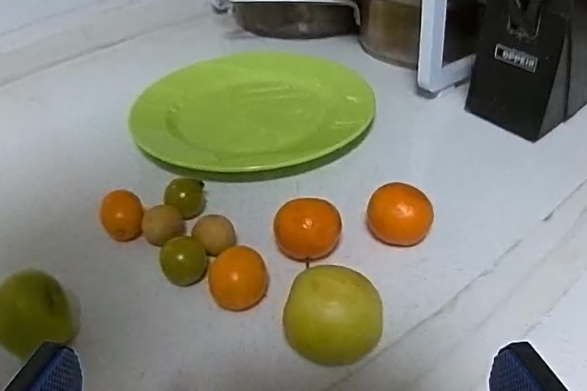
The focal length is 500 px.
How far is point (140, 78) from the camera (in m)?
0.546
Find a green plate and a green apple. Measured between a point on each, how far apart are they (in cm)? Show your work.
Green plate: pixel (248, 112), depth: about 46.0 cm
Green apple: pixel (28, 312), depth: about 23.4 cm
Difference across the image: about 17.3 cm
Depth difference = 46.0 - 23.4 = 22.6 cm
Distance = sqrt(difference across the image^2 + depth difference^2) = sqrt(17.3^2 + 22.6^2) = 28.5 cm
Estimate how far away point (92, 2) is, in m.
0.619
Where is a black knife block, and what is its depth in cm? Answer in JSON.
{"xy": [537, 71], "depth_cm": 37.8}
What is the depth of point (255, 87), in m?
0.501
